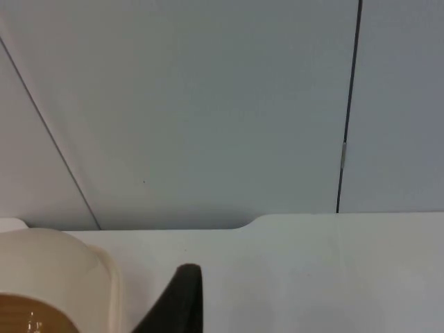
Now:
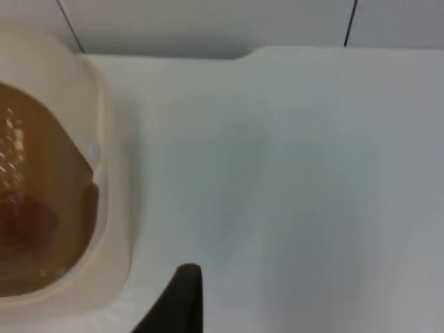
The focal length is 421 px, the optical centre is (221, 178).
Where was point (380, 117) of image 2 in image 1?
[380, 280]
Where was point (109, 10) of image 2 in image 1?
[124, 192]
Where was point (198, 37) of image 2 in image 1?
[203, 209]
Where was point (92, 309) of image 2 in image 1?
out of view
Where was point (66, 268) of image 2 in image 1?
out of view
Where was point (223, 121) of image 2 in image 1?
[228, 290]
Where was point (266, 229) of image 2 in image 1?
out of view
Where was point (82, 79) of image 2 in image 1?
[97, 271]
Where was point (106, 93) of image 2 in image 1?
[118, 280]
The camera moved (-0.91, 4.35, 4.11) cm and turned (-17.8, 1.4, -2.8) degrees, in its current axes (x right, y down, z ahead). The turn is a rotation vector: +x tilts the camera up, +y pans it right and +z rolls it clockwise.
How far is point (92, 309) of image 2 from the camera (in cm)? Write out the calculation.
Same point in image 1: out of view, so can't triangulate
Depth by eye: about 45.0 cm
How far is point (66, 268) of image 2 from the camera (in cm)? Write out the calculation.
Same point in image 1: out of view, so can't triangulate
Depth by eye: about 34.6 cm
